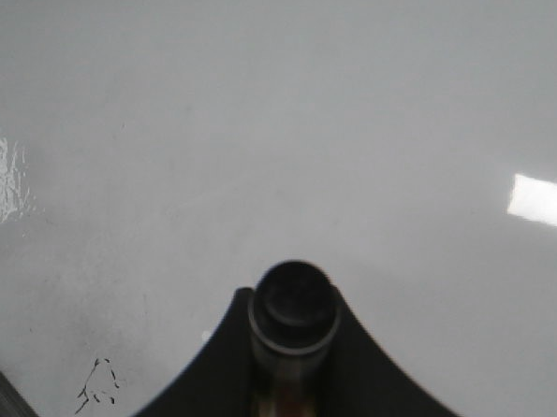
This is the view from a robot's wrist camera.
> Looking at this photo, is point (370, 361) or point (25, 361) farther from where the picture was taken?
Point (25, 361).
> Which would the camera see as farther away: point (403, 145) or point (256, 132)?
Point (256, 132).
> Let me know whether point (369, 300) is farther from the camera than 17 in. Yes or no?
No.
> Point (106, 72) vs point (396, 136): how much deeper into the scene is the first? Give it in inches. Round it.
6 in.
